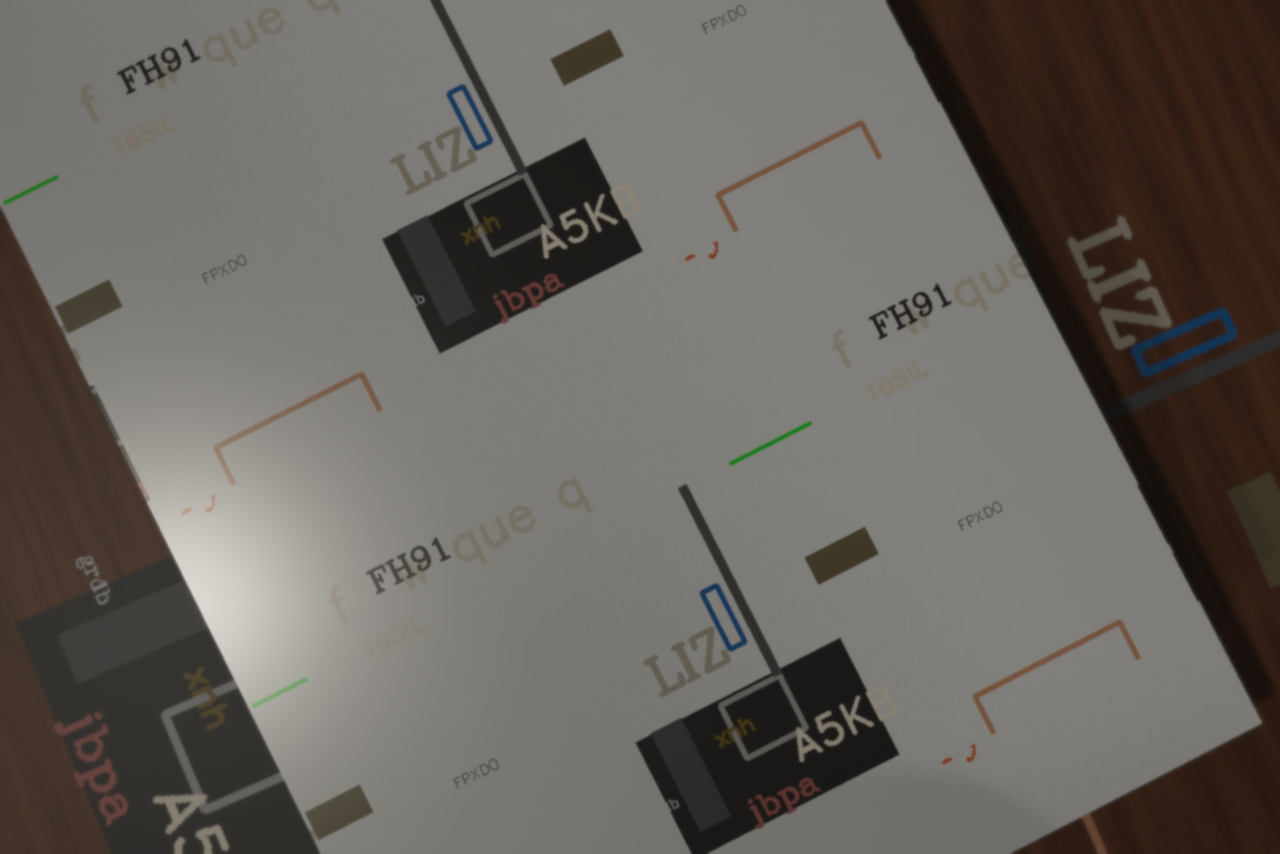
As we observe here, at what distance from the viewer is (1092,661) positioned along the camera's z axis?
292 mm

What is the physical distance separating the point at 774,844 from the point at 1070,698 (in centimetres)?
5.9

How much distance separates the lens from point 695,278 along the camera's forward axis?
29.5cm

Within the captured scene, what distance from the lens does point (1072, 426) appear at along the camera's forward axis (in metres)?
0.29

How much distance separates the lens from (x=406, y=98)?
0.971 ft

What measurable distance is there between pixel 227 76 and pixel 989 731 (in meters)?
0.18

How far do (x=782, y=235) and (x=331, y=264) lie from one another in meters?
0.08

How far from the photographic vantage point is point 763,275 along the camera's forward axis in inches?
11.62

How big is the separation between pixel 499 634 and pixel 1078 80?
162 mm

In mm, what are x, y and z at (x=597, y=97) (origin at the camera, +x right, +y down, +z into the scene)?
(-8, -60, 296)

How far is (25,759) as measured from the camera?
1.061 ft

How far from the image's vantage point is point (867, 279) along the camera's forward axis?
11.62 inches

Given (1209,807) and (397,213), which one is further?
(1209,807)

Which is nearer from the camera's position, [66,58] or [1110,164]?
[66,58]

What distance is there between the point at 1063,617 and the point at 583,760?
0.295 feet

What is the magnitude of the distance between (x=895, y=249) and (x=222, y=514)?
0.428 ft

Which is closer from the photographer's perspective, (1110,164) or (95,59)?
(95,59)

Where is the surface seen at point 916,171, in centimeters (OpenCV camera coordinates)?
(5.0, -4.6, 29.6)

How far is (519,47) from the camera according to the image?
29.7 cm

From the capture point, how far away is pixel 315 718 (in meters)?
0.29

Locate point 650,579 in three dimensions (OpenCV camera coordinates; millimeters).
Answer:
(2, 27, 293)
